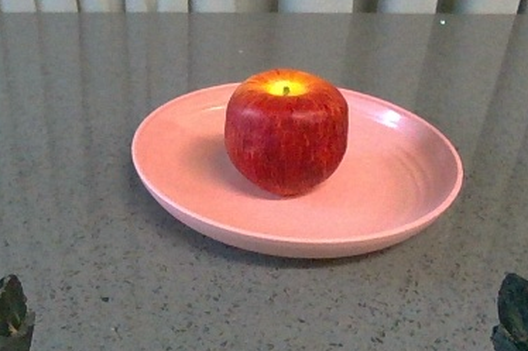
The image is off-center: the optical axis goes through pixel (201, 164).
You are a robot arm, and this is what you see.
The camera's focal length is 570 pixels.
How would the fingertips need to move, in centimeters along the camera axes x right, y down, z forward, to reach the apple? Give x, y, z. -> 3.7, -4.8, 19.6
